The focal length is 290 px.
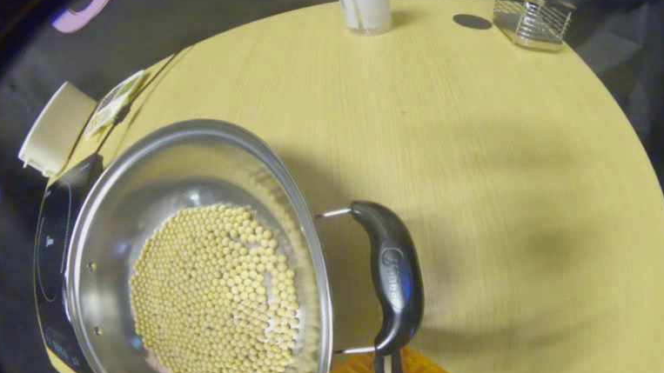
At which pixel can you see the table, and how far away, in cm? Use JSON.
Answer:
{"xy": [522, 172], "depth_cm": 17.4}

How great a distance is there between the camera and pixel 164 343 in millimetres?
191

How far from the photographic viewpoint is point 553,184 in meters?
0.163

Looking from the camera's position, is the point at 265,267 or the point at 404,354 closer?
the point at 404,354

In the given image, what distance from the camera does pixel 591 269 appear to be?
0.125 meters

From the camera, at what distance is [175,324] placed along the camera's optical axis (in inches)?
7.73

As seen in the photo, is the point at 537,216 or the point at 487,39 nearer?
the point at 537,216

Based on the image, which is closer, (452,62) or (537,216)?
(537,216)

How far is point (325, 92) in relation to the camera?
25.9cm

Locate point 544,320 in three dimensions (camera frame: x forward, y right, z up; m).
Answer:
(0.121, 0.136, -0.095)

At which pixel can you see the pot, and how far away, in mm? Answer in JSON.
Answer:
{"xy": [195, 282], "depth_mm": 207}

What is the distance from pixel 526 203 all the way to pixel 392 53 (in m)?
0.223

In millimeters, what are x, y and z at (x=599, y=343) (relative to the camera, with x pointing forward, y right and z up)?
(95, 187, -119)

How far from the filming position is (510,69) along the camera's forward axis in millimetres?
229

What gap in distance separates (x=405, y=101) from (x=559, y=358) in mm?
263

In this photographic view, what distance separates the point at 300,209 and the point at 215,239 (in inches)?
4.87

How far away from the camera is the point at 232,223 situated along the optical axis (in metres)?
0.214

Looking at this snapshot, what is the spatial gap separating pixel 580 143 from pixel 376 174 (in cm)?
18.6

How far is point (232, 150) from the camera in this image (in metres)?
0.173
